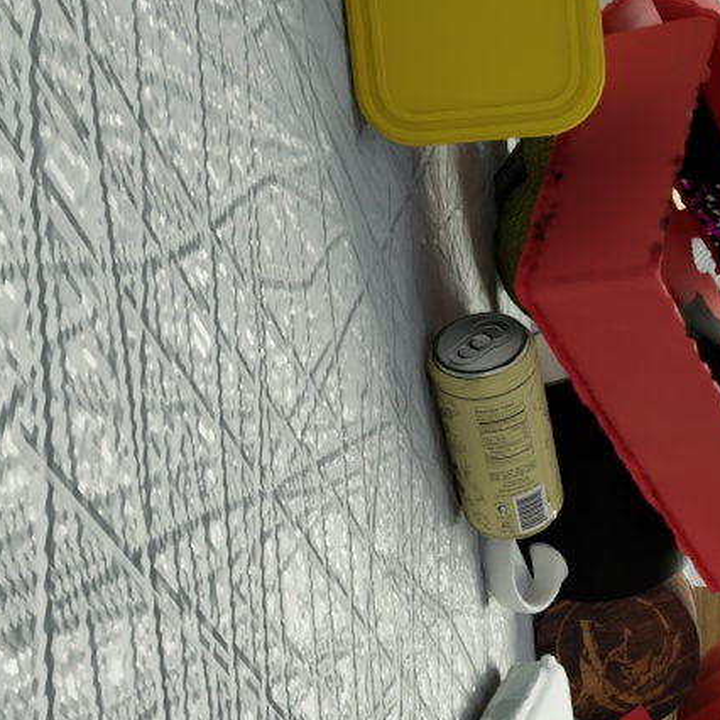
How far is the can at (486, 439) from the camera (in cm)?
55.5
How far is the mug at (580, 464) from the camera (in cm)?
65.0
